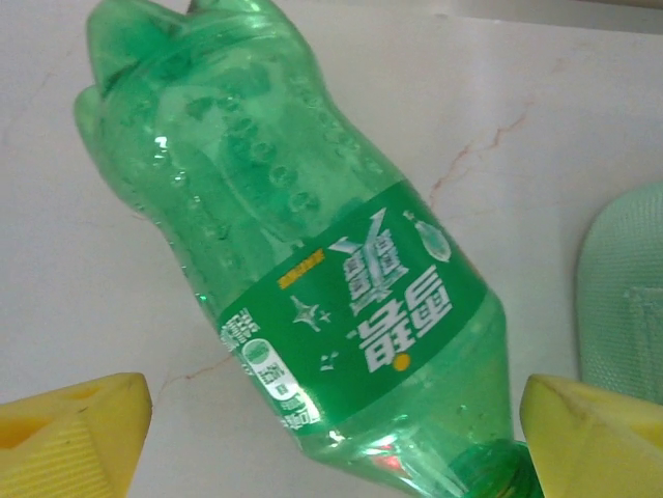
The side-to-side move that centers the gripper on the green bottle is 5 mm left.
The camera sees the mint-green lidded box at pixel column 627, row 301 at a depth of 114 mm.
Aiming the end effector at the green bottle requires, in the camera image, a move up.
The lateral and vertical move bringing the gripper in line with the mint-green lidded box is 83 mm right and 8 mm up.
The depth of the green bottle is 79 mm.
